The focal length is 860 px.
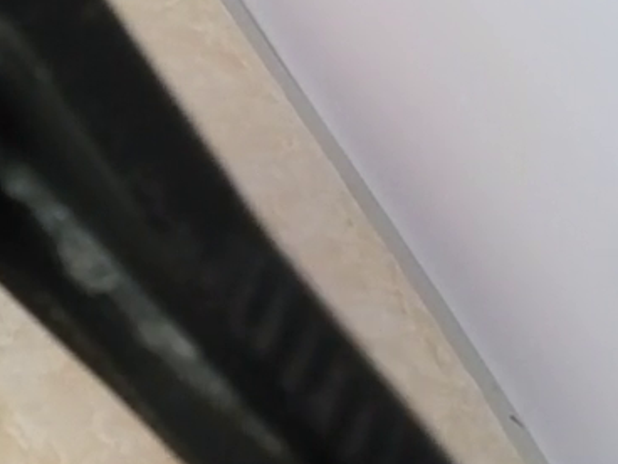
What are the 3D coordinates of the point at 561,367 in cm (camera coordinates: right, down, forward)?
(16.0, 8.4, 53.1)

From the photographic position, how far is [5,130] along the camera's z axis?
0.218 ft

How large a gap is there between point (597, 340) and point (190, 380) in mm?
477

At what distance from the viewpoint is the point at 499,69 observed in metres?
0.515

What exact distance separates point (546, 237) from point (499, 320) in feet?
0.226

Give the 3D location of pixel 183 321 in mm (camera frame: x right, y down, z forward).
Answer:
(-10, 7, 68)

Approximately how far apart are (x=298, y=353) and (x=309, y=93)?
1.866 ft

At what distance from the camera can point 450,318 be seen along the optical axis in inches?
22.05

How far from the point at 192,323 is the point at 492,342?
517 millimetres

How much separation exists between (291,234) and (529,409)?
7.72 inches

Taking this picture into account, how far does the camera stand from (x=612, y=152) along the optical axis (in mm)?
477

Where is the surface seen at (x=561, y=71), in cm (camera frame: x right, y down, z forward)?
(14.7, -9.2, 48.7)

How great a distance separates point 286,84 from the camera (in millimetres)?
607

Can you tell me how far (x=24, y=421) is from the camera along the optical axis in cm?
37.3

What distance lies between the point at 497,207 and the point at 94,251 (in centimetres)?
49.0

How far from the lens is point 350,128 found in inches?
24.02

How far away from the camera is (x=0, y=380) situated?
0.379 m

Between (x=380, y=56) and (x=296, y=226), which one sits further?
(x=380, y=56)

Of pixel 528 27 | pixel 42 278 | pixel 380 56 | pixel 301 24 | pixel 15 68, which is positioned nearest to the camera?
pixel 15 68

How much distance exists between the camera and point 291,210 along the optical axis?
21.10 inches

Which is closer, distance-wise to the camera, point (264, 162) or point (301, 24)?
point (264, 162)

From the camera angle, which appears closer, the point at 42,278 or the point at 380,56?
the point at 42,278

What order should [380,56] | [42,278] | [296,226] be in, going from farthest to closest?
[380,56]
[296,226]
[42,278]
